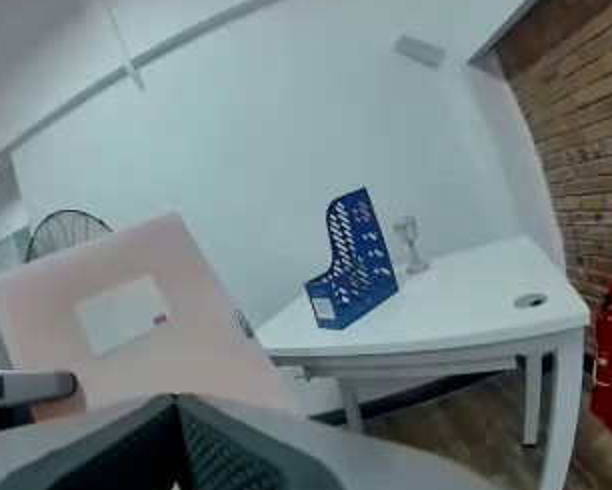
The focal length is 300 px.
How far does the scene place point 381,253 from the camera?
2.814 feet

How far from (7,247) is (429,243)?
346.2cm

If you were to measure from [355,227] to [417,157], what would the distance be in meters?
0.696

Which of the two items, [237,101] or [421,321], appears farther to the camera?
[237,101]

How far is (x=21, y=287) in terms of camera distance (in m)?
0.196

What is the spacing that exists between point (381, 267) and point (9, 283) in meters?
0.816

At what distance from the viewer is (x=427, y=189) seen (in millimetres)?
1360

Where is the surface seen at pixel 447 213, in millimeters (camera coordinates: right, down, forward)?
(619, -132, 1375)

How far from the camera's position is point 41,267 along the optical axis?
0.699 ft

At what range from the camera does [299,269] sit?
1346 millimetres

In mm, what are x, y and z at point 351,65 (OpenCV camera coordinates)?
(244, -783, 1288)

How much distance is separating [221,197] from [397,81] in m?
0.941

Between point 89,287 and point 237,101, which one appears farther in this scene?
point 237,101

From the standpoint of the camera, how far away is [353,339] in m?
0.673

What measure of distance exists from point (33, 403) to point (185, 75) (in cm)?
145.8

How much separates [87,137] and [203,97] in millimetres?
653

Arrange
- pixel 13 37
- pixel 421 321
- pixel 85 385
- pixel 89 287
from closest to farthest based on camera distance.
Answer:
pixel 85 385, pixel 89 287, pixel 421 321, pixel 13 37

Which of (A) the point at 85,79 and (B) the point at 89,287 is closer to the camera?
(B) the point at 89,287

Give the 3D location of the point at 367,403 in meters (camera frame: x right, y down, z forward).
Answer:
(0.326, 0.741, 1.441)

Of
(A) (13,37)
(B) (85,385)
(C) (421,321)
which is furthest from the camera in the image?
(A) (13,37)

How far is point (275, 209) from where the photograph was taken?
1314 mm

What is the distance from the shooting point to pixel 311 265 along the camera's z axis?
53.03 inches

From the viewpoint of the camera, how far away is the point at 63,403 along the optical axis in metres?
0.184
